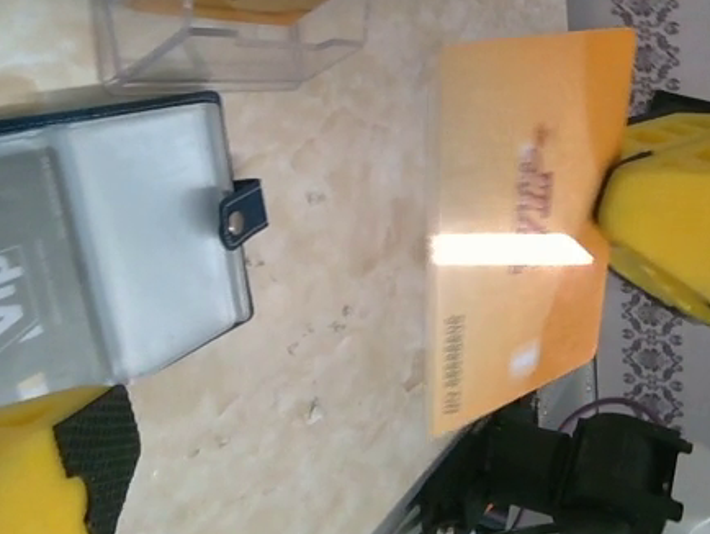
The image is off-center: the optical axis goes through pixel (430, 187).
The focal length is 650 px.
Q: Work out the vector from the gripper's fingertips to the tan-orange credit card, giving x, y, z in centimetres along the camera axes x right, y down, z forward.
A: 1.9, -2.5, 4.3
